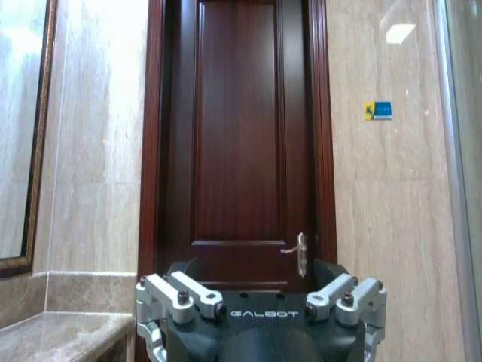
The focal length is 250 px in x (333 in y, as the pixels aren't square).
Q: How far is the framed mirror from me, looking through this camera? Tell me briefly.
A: Depth: 115.7 centimetres.
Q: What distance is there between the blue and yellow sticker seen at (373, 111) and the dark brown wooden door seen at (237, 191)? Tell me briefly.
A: My estimate is 68.3 centimetres.
